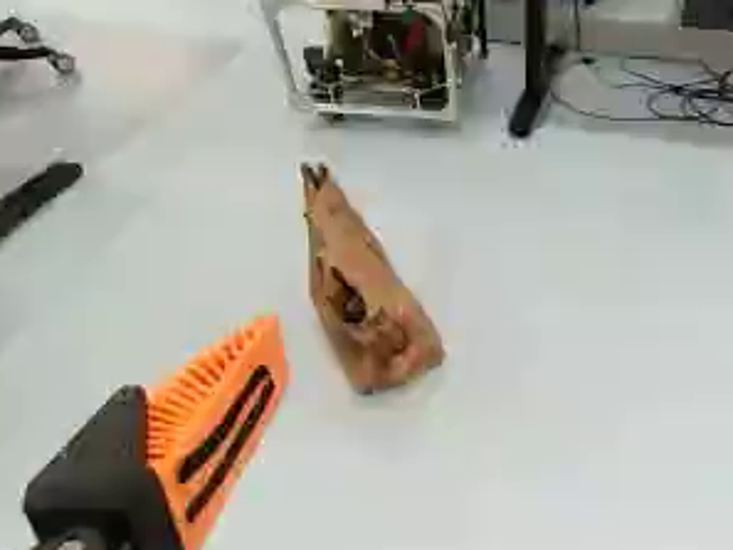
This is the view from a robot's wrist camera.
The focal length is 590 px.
Question: Say the depth of the surface at (280, 279). I need it in feet.
Answer: approximately 4.7 ft

Question: Straight-line distance, the surface at (504, 223) to the surface at (53, 307) (feet)?
Answer: approximately 3.3 ft

Question: the depth at the surface at (583, 77) (feet)?
Answer: approximately 6.0 ft

